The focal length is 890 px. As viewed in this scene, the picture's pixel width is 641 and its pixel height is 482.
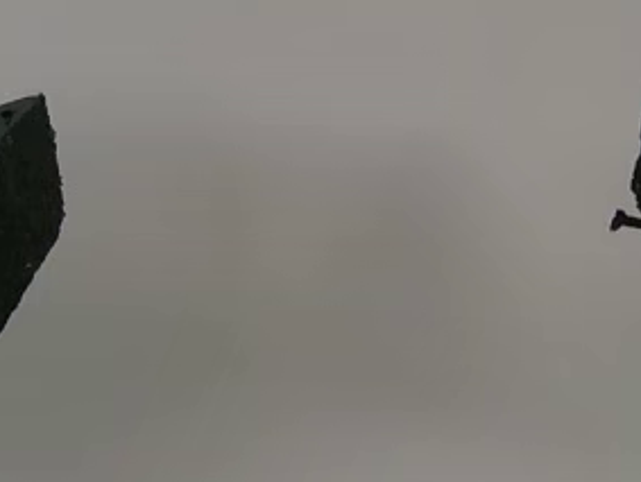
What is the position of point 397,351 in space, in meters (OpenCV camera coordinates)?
(0.025, 0.034, 0.285)

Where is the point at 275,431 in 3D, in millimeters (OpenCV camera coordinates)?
(-13, 56, 277)

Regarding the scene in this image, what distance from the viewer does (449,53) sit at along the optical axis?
13.52 inches

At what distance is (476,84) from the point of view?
0.335 metres

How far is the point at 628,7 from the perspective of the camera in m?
0.349

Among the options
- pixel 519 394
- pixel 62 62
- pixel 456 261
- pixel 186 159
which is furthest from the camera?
pixel 62 62

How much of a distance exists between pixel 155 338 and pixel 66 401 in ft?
0.103

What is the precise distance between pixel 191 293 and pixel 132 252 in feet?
0.087

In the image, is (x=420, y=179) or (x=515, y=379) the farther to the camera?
(x=420, y=179)

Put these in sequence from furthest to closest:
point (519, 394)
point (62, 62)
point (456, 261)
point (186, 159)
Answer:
point (62, 62) → point (186, 159) → point (456, 261) → point (519, 394)

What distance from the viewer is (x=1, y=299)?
0.112 m

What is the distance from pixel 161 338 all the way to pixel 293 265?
0.156 feet

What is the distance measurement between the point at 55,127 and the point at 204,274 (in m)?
0.088

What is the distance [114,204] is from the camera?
0.321m

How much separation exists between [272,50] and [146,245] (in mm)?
94

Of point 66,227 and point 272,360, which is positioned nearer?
point 272,360

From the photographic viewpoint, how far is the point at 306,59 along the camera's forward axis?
34.7 centimetres

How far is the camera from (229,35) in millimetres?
356

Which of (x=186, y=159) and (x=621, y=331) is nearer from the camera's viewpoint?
(x=621, y=331)

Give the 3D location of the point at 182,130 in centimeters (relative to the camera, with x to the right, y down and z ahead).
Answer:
(-5.1, -4.2, 33.5)

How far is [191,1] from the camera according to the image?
36.7cm

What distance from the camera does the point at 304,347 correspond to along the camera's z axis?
28.9cm
